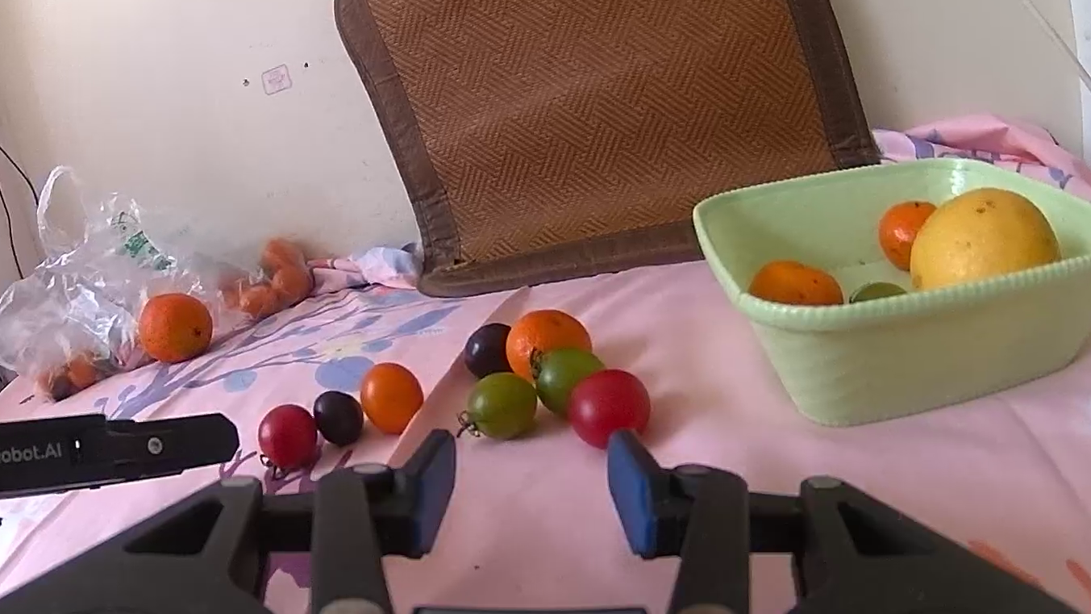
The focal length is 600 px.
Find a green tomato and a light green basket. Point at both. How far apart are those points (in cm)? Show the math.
Green tomato: pixel (563, 367), depth ≈ 23.7 cm
Light green basket: pixel (872, 360), depth ≈ 16.5 cm
Difference across the image ≈ 9.3 cm
Depth difference = 23.7 - 16.5 = 7.2 cm
Total distance = √(difference across the image² + depth difference²) = √(9.3² + 7.2²) = 11.8 cm
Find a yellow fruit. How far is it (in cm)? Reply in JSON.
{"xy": [988, 232], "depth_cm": 15.8}
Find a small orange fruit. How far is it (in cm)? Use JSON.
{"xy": [782, 280], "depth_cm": 22.2}
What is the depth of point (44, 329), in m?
0.478
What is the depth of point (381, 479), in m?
0.095
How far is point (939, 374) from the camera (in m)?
0.165
